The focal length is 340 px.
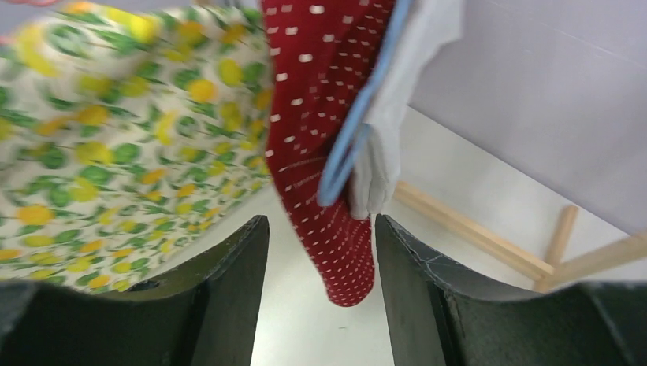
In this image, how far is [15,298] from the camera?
34 millimetres

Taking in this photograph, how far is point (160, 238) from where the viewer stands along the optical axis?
1.400 feet

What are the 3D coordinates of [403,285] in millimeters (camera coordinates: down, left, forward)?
(29, -23, 98)

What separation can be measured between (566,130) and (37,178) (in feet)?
2.020

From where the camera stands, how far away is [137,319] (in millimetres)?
47

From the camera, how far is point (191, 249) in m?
0.518

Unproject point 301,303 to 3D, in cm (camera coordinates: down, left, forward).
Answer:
(17.2, 3.2, 48.6)

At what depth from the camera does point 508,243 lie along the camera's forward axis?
50.0cm

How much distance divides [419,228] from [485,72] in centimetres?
25.8

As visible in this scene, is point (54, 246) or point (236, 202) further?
point (236, 202)

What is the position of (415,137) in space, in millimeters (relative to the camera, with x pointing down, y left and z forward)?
(-84, -168, 622)

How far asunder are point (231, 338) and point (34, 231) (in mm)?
292

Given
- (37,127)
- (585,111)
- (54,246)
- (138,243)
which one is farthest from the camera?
(585,111)

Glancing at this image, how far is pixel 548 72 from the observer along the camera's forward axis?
0.449 metres

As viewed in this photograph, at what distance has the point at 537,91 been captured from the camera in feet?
1.567

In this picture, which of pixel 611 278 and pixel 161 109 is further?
pixel 611 278

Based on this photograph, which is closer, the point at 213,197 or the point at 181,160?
the point at 181,160

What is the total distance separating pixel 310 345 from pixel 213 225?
23.1 cm

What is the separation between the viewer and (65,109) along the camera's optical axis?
0.213 meters

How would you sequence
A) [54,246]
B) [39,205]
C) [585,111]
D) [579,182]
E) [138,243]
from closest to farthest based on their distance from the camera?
[39,205]
[54,246]
[138,243]
[585,111]
[579,182]

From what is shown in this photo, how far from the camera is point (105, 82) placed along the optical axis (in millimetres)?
218

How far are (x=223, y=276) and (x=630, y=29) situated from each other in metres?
0.492

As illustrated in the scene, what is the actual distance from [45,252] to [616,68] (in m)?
0.639
